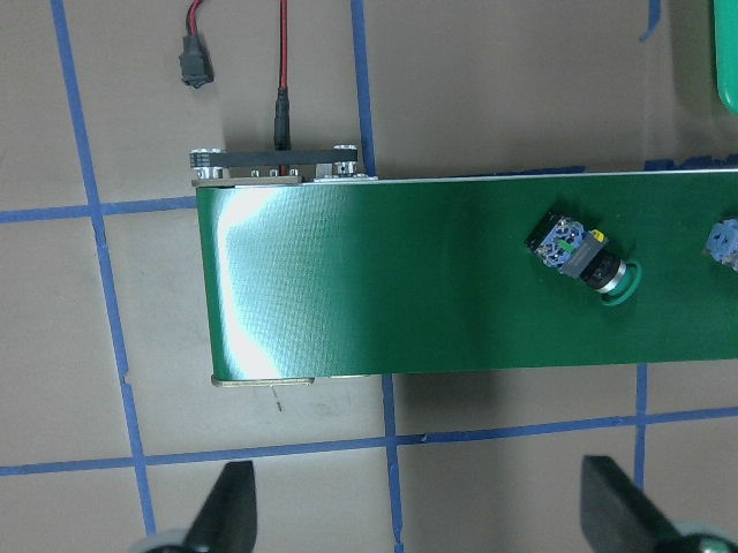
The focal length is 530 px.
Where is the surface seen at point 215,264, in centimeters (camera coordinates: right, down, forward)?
(-11.7, -1.1, 39.8)

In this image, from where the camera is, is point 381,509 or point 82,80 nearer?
point 82,80

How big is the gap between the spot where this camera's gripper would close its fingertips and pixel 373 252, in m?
0.251

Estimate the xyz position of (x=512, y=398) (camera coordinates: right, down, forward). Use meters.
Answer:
(0.132, 0.112, 0.503)

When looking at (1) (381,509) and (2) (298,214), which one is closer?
(2) (298,214)

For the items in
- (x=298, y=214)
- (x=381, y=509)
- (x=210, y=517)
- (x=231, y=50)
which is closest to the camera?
(x=210, y=517)

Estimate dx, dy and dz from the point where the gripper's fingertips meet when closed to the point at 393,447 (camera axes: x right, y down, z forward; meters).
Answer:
(0.008, 0.104, 0.351)

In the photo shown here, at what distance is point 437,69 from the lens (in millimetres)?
443

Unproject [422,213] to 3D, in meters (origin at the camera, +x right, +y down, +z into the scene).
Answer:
(0.037, -0.048, 0.395)

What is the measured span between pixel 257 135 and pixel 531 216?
0.233m

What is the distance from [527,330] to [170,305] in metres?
0.308

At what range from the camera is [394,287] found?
0.404 m

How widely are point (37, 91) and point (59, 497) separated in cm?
37.4

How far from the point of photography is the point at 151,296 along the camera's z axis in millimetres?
476

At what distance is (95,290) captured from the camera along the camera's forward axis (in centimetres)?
47.4

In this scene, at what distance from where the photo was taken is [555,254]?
1.290ft

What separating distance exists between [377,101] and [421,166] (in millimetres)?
65

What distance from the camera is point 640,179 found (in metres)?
0.393

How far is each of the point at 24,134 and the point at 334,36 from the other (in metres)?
0.271

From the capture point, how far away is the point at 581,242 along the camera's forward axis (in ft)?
1.279

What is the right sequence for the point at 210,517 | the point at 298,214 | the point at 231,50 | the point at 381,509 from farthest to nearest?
1. the point at 381,509
2. the point at 231,50
3. the point at 298,214
4. the point at 210,517

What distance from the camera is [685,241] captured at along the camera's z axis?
1.323ft

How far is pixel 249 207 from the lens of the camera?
1.280ft

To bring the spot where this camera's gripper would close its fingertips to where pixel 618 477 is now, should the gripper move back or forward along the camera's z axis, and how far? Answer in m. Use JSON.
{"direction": "back", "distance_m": 0.031}

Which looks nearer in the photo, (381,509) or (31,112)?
(31,112)

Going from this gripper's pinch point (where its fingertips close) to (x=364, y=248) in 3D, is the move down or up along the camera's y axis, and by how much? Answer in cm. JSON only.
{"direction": "up", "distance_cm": 8.0}

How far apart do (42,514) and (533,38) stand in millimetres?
627
